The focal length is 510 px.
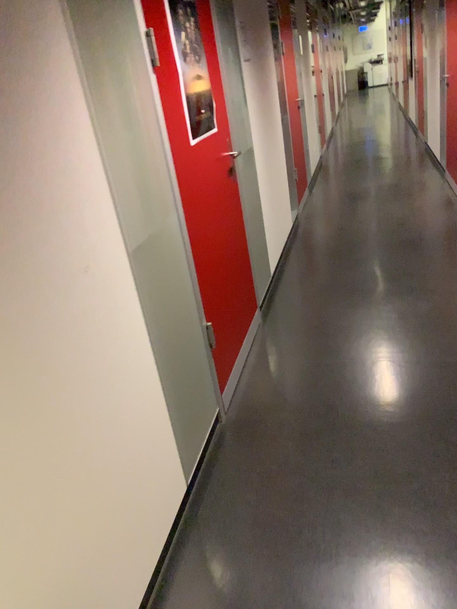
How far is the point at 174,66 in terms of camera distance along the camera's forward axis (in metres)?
1.96

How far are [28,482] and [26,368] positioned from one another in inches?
9.3

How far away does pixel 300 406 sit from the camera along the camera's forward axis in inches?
92.6

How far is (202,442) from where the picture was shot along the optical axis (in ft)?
7.01

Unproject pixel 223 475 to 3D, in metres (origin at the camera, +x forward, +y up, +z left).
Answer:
(2.02, -0.71, 0.01)

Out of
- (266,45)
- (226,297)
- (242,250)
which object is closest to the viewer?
(226,297)

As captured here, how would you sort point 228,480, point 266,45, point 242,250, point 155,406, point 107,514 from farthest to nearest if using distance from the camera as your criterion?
point 266,45 → point 242,250 → point 228,480 → point 155,406 → point 107,514

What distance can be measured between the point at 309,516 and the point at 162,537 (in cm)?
51

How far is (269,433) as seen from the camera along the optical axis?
7.27ft

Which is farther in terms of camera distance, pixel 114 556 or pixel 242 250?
pixel 242 250

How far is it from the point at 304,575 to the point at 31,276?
1223 mm

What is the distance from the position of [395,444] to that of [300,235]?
302cm

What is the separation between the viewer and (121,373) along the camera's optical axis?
1.46 m

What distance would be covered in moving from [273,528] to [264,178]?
2.51 meters

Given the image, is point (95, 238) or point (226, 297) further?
point (226, 297)

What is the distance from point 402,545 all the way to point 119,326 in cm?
113

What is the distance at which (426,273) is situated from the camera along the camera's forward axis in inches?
136

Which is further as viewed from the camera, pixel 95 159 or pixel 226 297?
pixel 226 297

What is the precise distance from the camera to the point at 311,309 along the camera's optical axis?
3268 millimetres

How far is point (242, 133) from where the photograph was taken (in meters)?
3.05

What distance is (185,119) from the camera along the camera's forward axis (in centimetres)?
211

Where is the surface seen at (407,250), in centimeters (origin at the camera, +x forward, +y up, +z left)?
(393, 37, -139)

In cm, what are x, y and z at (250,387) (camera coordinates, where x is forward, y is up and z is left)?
(256, -45, -11)
